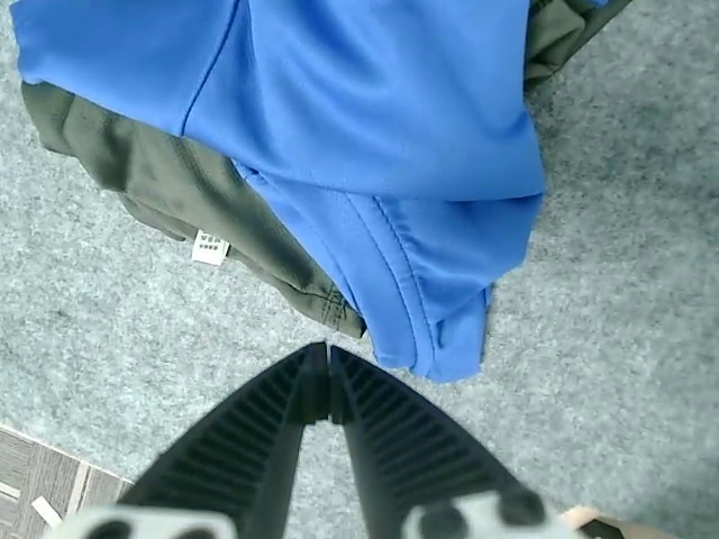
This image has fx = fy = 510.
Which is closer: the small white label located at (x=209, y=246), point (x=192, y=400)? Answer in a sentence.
Of the small white label located at (x=209, y=246) and point (x=192, y=400), the one in front from the camera's view is the small white label located at (x=209, y=246).

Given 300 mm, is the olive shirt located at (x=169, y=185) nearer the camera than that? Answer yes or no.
yes

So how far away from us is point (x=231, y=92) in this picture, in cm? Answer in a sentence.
The estimated depth of point (x=231, y=92) from the camera is 16.0 cm.

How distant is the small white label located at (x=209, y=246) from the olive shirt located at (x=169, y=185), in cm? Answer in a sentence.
The olive shirt located at (x=169, y=185) and the small white label located at (x=209, y=246) are 3.4 cm apart.

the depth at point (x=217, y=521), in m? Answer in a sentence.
Relative to the camera, point (x=217, y=521) sits at a depth of 0.074 m.

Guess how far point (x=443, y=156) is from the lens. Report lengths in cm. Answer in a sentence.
The distance between the lens and point (x=443, y=156) is 15.5 cm.

